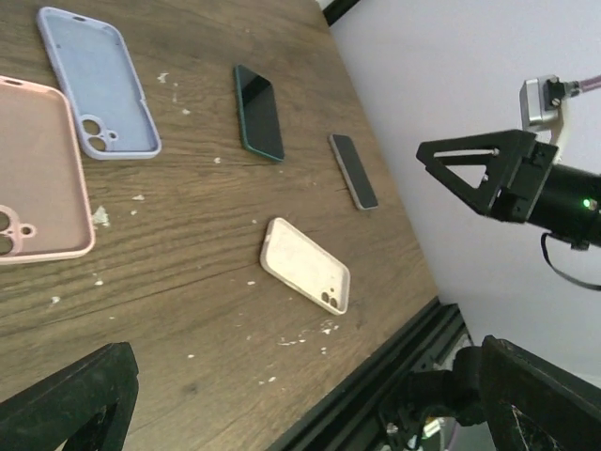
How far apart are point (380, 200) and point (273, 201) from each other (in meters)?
0.296

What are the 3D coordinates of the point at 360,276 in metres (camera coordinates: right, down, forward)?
(0.087, 0.075, 0.576)

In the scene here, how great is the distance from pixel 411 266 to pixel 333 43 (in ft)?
1.708

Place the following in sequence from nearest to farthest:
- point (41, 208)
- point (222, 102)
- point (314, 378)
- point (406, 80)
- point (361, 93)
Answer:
point (41, 208), point (314, 378), point (222, 102), point (406, 80), point (361, 93)

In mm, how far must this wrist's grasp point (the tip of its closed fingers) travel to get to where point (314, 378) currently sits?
366

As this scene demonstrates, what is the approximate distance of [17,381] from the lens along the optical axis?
241mm

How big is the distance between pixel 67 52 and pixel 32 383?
0.954 ft

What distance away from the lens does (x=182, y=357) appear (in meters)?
0.328

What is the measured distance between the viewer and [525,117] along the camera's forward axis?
0.321 metres

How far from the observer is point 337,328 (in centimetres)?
49.5

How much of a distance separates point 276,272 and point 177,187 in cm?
14.6

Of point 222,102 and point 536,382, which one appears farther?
point 222,102

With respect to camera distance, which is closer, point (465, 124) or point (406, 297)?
point (406, 297)

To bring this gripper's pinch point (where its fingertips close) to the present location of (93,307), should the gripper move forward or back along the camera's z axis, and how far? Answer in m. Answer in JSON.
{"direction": "forward", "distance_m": 0.194}

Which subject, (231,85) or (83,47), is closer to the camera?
(83,47)

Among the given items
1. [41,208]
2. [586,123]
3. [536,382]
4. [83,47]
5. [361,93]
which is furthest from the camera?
[361,93]

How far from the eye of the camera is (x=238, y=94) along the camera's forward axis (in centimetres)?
50.5

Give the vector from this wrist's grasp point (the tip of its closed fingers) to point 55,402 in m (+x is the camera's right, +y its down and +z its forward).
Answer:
(-0.045, -0.003, -0.029)

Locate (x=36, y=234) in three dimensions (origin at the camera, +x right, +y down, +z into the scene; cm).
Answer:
(-20.4, 0.4, 27.7)

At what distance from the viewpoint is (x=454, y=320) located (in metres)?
0.766

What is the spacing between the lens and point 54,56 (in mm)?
327

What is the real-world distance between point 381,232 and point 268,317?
0.332 meters

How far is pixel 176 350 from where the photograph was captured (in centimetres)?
32.5

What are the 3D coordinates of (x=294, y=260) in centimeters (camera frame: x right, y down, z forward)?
(-1.3, 4.1, 47.6)

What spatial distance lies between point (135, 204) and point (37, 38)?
0.568 ft

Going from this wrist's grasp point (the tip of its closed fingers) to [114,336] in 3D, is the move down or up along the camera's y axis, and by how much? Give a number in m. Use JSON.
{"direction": "down", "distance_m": 0.052}

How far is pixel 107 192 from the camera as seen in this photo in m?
0.330
